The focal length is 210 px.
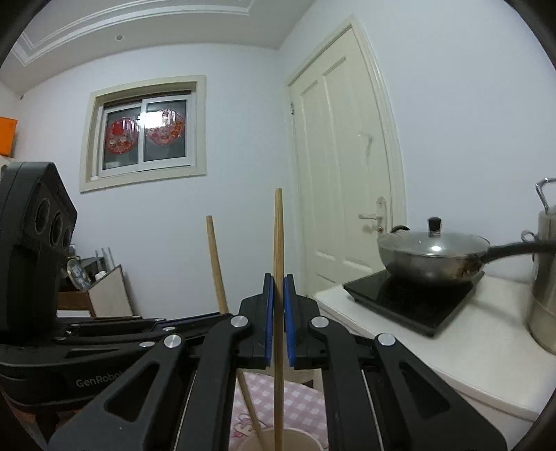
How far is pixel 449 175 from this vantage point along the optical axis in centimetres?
53.5

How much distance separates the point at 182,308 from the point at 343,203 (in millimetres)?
1318

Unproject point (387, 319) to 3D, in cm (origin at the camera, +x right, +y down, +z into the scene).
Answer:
(23.0, 19.3, 37.3)

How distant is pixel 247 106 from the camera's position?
1489 mm

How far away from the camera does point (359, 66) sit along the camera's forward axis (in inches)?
31.30

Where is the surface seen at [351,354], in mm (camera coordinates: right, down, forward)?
(25, 44, 61)

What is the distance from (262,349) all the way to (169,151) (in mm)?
1665

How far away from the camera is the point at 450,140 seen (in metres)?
0.502

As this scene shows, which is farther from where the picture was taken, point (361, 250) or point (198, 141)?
point (198, 141)

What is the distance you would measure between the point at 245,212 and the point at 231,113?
0.775 m

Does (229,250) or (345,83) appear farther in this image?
(229,250)

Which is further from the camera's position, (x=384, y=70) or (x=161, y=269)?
(x=161, y=269)

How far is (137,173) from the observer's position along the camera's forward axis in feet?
4.134

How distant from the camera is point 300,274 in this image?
1.699 metres

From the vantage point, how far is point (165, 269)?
1.359 metres

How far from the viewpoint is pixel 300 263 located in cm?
169.7

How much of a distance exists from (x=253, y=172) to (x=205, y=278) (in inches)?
33.37
